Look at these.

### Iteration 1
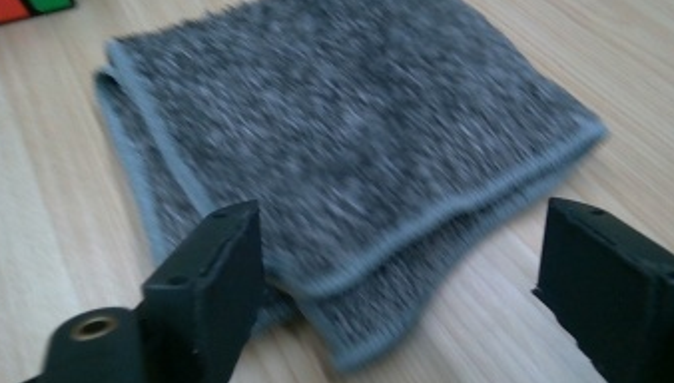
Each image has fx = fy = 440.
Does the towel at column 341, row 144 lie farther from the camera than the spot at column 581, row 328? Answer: yes
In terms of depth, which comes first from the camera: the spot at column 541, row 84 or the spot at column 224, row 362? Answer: spot at column 224, row 362

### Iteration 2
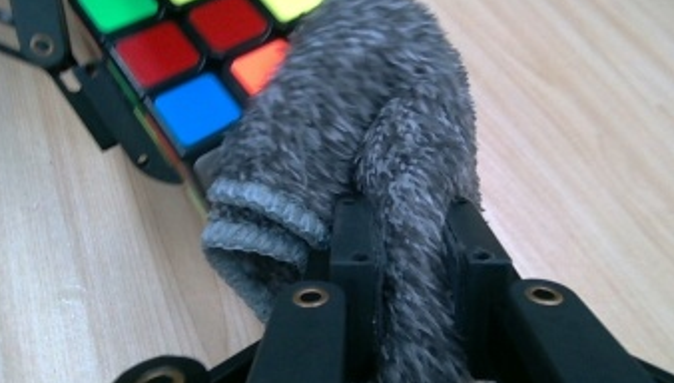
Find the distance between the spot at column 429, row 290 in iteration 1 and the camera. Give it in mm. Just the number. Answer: 139
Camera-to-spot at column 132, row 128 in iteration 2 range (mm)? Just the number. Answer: 129
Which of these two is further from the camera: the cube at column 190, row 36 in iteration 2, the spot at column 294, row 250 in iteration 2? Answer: cube at column 190, row 36 in iteration 2
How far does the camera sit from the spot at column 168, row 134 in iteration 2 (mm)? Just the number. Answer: 121
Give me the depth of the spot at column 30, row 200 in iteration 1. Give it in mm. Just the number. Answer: 159
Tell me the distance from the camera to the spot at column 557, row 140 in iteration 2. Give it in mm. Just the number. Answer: 240
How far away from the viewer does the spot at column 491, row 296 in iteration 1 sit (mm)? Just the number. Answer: 140
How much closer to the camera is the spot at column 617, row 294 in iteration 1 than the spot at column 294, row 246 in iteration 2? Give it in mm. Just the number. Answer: 24
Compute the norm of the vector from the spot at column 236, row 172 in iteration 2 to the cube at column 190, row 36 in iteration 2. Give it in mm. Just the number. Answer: 64
